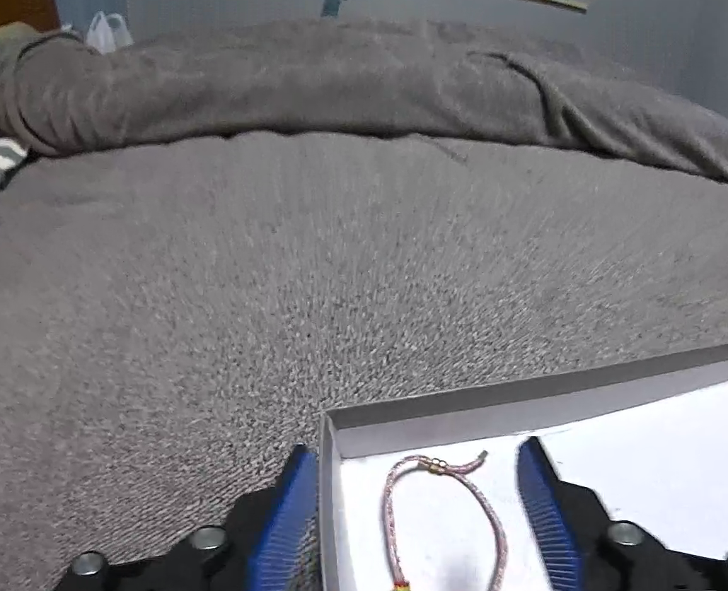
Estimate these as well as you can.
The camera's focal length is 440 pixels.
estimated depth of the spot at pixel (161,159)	55.0 cm.
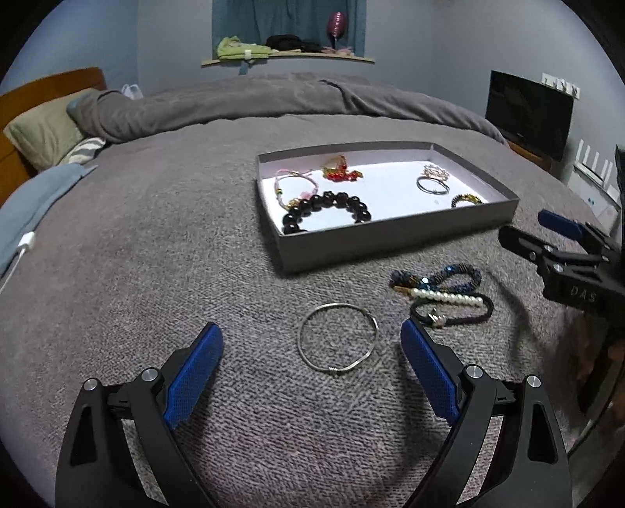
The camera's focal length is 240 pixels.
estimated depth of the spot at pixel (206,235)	21.1 cm.
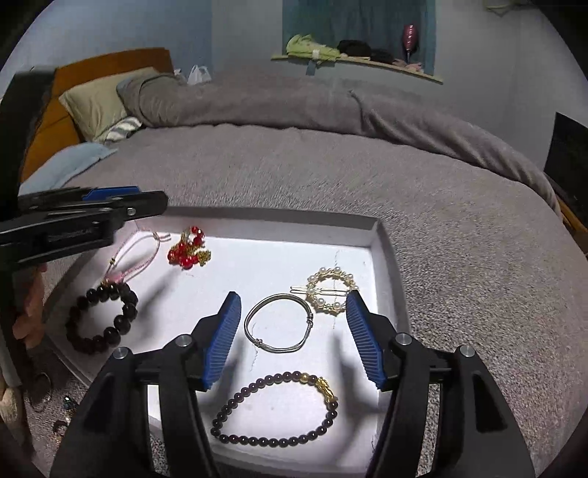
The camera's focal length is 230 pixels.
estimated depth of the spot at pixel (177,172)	37.8 cm.
